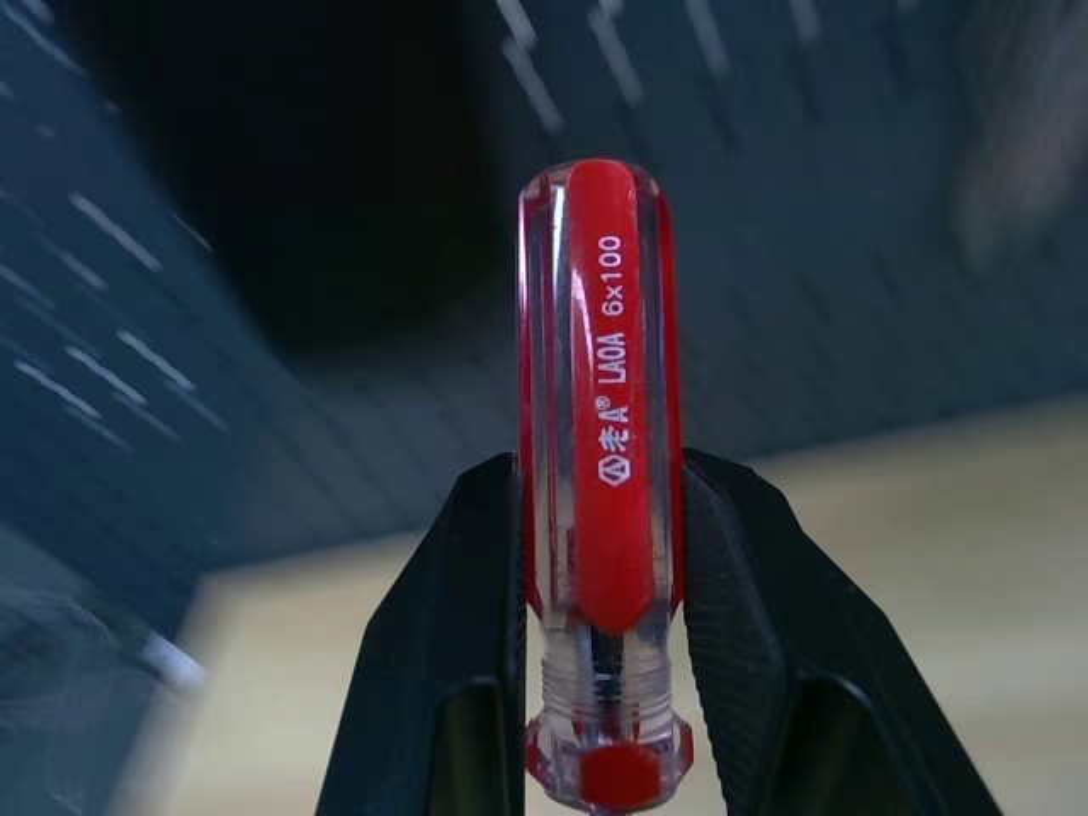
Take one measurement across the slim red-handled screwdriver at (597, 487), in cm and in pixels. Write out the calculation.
Physical size ≈ 2.1 cm
Opposite edges: (523, 489), (681, 485)
Size in pixels = √((681 - 523)² + (489 - 485)²) = 158 px
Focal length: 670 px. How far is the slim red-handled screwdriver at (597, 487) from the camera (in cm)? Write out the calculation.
Distance from the camera = focal length × physical size / size in pixels = 670 × 2.1 / 158 = 8.9 cm
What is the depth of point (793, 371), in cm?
25.0
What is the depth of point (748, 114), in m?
0.187
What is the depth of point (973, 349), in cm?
23.6
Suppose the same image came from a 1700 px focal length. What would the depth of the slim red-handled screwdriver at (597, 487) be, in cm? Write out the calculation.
Distance from the camera = focal length × physical size / size in pixels = 1700 × 2.1 / 158 = 22.6 cm
